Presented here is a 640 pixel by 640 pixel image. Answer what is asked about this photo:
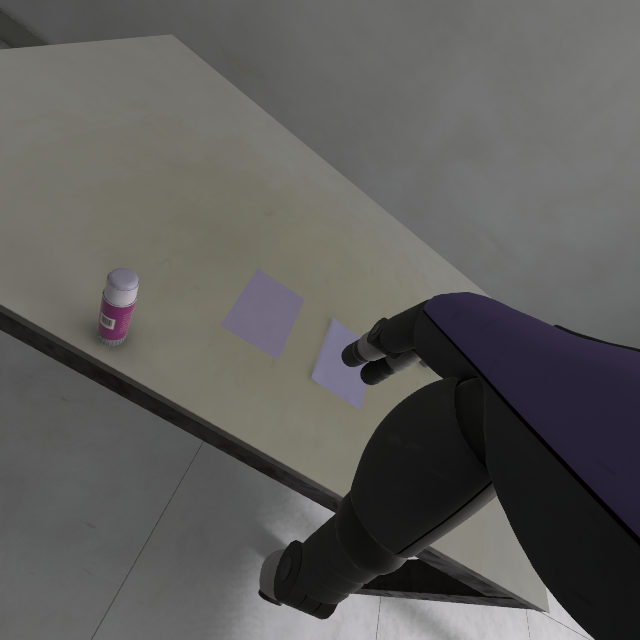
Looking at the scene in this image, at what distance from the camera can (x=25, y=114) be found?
18.97 inches

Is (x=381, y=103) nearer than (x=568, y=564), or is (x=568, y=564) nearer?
(x=568, y=564)

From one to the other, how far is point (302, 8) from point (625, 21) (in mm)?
1026

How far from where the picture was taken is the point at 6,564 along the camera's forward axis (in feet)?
2.433

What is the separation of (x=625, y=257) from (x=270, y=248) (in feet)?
5.477

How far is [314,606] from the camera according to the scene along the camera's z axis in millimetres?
102

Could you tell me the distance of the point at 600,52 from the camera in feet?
3.494

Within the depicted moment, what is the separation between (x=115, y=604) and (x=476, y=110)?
1.882m

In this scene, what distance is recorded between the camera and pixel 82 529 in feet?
2.742

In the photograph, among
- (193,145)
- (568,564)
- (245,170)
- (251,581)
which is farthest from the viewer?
(251,581)

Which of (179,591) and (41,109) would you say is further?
(179,591)

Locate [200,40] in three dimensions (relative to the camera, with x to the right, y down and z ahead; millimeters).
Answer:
(-477, -1116, 1324)

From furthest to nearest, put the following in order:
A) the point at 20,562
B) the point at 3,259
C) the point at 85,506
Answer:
the point at 85,506, the point at 20,562, the point at 3,259

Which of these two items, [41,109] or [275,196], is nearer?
[41,109]

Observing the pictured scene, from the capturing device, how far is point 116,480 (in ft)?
3.026

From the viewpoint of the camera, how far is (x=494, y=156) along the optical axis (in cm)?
133.1

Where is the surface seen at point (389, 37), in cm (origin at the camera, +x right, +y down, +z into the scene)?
(24.6, -99.8, 117.2)

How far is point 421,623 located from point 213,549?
2.673ft

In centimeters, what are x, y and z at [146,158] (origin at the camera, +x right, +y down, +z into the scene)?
(-29.7, -27.7, 56.8)

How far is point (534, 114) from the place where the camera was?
1.211 meters

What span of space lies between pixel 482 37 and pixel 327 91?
56.0 centimetres

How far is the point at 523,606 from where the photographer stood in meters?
0.552

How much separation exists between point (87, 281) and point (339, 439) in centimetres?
39.2
